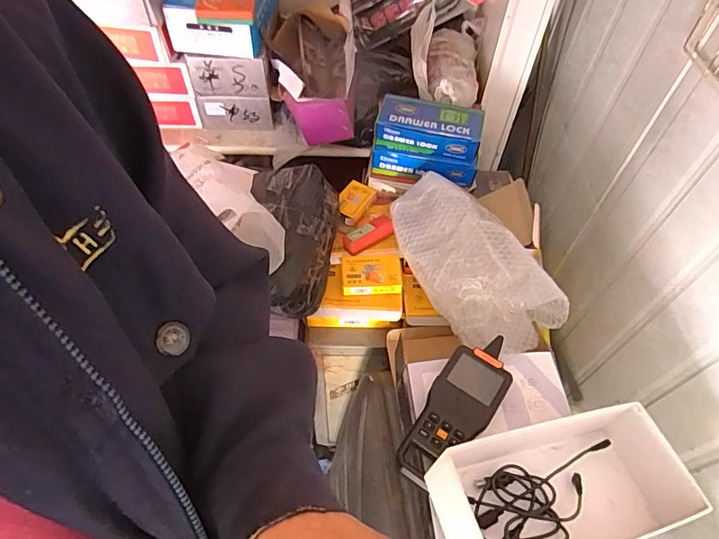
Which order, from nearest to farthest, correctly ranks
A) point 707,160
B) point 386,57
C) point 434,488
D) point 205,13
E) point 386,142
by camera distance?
point 434,488 < point 707,160 < point 205,13 < point 386,142 < point 386,57

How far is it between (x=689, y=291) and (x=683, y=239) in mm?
67

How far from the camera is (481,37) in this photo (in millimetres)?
926

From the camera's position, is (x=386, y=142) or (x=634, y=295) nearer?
(x=634, y=295)

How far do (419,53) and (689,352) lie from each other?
637 millimetres

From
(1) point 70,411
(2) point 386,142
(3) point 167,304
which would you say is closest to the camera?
(1) point 70,411

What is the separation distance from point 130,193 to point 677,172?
2.197 ft

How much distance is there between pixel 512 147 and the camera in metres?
1.101

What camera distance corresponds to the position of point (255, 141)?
91.6cm

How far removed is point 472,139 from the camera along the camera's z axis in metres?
0.769

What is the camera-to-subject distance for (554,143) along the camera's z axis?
983 mm

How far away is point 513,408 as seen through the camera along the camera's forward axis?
60.0 centimetres

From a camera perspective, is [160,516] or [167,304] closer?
[160,516]

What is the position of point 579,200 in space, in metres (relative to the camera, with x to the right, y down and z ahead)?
(0.416, -0.131, 0.902)

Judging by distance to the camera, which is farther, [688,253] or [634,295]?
[634,295]

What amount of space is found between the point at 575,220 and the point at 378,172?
394mm

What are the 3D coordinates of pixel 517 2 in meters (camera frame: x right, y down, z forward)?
(0.265, -0.449, 0.802)

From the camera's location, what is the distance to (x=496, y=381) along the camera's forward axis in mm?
594

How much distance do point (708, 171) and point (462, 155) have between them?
1.119 ft

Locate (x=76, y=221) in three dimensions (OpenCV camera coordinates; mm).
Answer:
(-125, -21, 211)

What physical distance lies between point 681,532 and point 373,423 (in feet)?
1.374

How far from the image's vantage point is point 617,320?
29.80 inches

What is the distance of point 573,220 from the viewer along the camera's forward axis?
92.1cm
